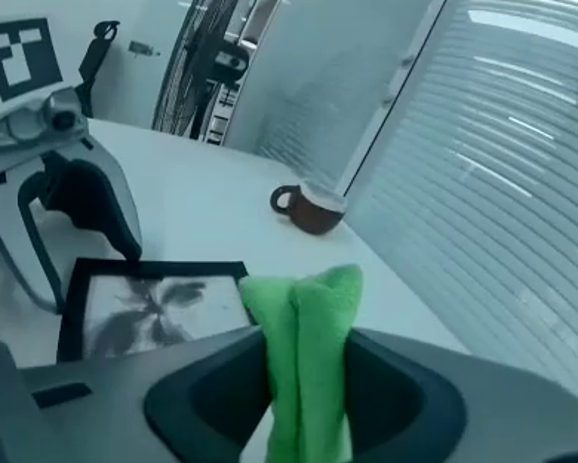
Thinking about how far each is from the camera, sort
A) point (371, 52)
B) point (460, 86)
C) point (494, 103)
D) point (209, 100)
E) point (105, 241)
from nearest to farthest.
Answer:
point (105, 241) → point (494, 103) → point (460, 86) → point (371, 52) → point (209, 100)

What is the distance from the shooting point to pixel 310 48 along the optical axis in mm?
654

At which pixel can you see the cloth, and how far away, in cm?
(304, 410), 7.9 cm

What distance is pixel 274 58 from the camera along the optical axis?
88.3 centimetres

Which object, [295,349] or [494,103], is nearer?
[295,349]

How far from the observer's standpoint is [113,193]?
0.161 metres

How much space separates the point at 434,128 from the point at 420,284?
29.1 centimetres

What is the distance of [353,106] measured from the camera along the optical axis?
49.6 cm

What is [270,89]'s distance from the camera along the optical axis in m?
0.896

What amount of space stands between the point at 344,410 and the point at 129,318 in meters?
0.151

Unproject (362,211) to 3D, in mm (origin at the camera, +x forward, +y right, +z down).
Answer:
(486, 165, -45)

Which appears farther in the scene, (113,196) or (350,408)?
(113,196)

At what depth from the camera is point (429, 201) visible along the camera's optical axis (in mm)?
358

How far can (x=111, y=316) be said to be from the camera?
0.135 m

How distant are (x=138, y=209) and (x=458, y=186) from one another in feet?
1.548

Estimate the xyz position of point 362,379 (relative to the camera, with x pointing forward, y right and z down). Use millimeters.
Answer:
(73, 26, 56)

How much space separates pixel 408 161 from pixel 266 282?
0.411m

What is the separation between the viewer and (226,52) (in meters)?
0.632
